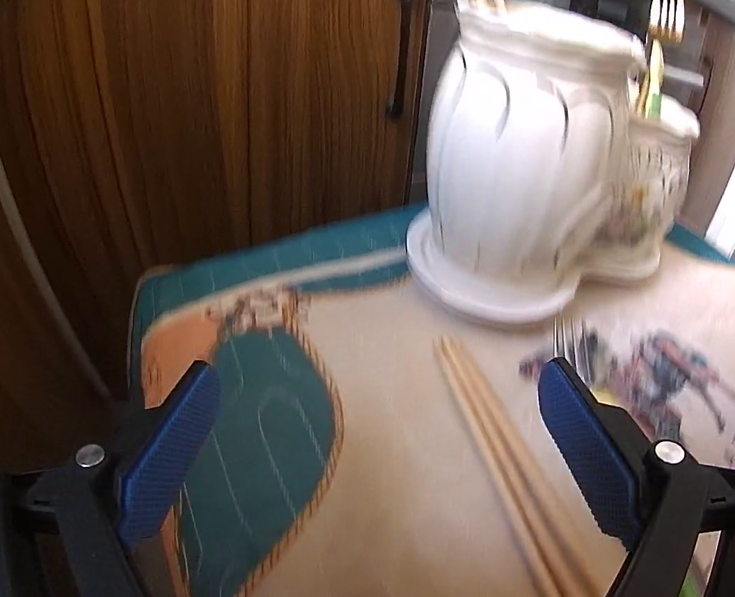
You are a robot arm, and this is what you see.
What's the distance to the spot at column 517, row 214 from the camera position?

Around 16.4 cm.

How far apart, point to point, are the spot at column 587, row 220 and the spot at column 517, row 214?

It comes to 3.5 cm.

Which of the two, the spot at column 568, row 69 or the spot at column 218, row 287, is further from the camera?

It would be the spot at column 218, row 287.

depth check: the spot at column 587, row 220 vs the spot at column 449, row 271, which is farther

The spot at column 449, row 271 is deeper.

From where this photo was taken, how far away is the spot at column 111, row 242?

That's 42.1 cm.

